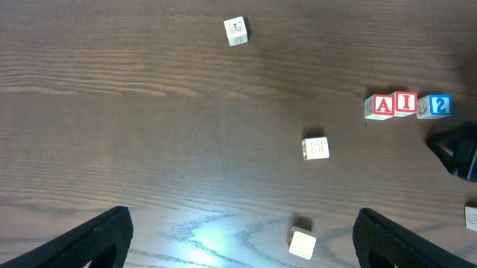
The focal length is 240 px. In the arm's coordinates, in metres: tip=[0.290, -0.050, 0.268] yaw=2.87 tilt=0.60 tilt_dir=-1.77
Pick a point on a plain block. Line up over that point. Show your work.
Plain block: at (302, 240)
Spot straight below the gripper: (248, 183)
Gap right in the picture ~ 0.074 m
Gap up in the picture ~ -0.075 m
Picture right, in the arm's axes = (cos(yaw), sin(yaw)) = (cos(2.87), sin(2.87)) = (-0.963, 0.268)
Picture up, in the arm's axes = (-sin(yaw), cos(yaw)) = (-0.268, -0.963)
Move = gap right * picture right + gap up * picture up = 0.074 * (-0.963, 0.268) + (-0.075) * (-0.268, -0.963) = (-0.051, 0.092) m
Target = tip + move = (0.290, -0.050) + (-0.051, 0.092) = (0.239, 0.042) m
Length of the move = sqrt((-0.051)**2 + 0.092**2) = 0.105 m
Lined up already (within 0.02 m)? 0.105 >= 0.02, so no
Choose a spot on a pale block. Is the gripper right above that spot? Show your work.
Pale block: at (315, 144)
Spot straight below the gripper: (248, 183)
Gap right in the picture ~ 0.094 m
Gap up in the picture ~ 0.056 m
Picture right, in the arm's axes = (cos(yaw), sin(yaw)) = (cos(2.87), sin(2.87)) = (-0.963, 0.268)
Picture up, in the arm's axes = (-sin(yaw), cos(yaw)) = (-0.268, -0.963)
Move = gap right * picture right + gap up * picture up = 0.094 * (-0.963, 0.268) + 0.056 * (-0.268, -0.963) = (-0.106, -0.029) m
Target = tip + move = (0.290, -0.050) + (-0.106, -0.029) = (0.184, -0.079) m
Length of the move = sqrt((-0.106)**2 + (-0.029)**2) = 0.110 m
Lined up (within 0.02 m)? 0.110 >= 0.02, so no
